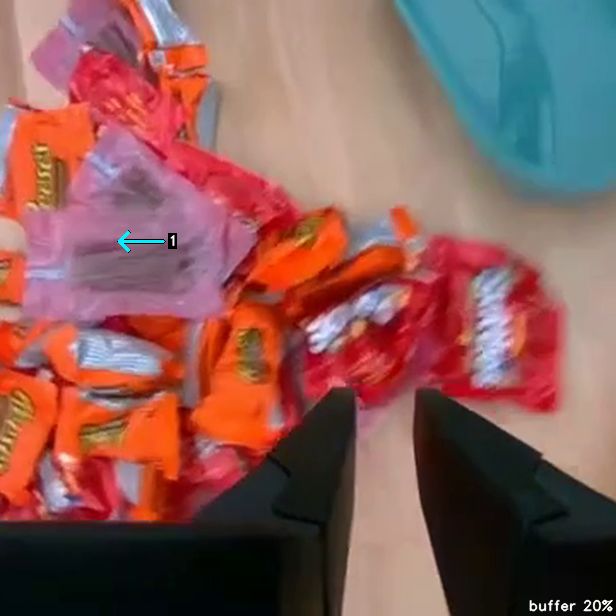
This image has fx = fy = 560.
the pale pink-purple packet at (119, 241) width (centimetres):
6
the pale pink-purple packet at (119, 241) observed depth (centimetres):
29
